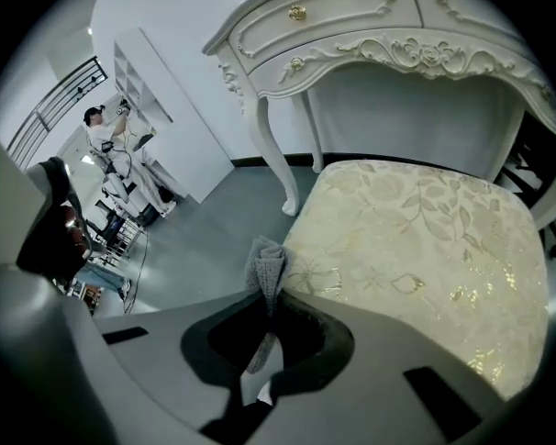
> Figure out whether pixel (151, 264) or pixel (271, 165) is nearer the camera.
A: pixel (151, 264)
B: pixel (271, 165)
B
> Figure out whether pixel (177, 238) or pixel (174, 163) is nearer the camera.
A: pixel (174, 163)
B: pixel (177, 238)
A
> Figure out whether pixel (250, 179) or pixel (389, 217) is nearer the camera.
A: pixel (250, 179)
B: pixel (389, 217)
B
> Tell me the distance from the viewpoint to pixel (157, 290).
A: 0.59 m
B: 1.46 m
C: 0.93 m
D: 0.38 m
C
> How far off is pixel (177, 238) from pixel (389, 217)?
A: 1.55 m
B: 0.49 m
C: 0.87 m
D: 2.77 m
A
